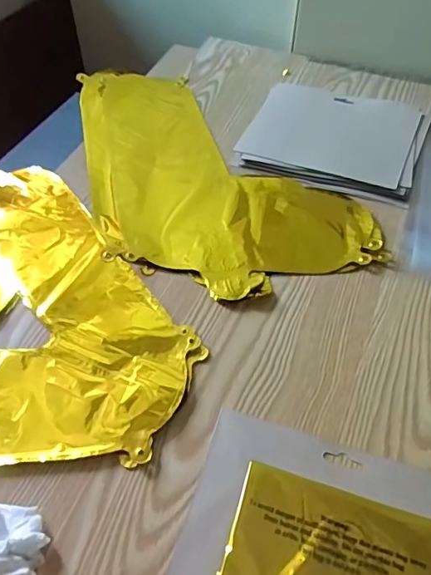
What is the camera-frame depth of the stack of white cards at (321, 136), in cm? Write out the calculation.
Opposite edges: (249, 123), (418, 157)
Real size parallel to the image plane ≈ 21.5 cm
Size in pixels = sqrt((418 - 249)^2 + (157 - 123)^2) = 172 px
Focal length ≈ 480 px
Distance = focal length * real size / size in pixels = 480 * 21.5 / 172 = 60.0 cm
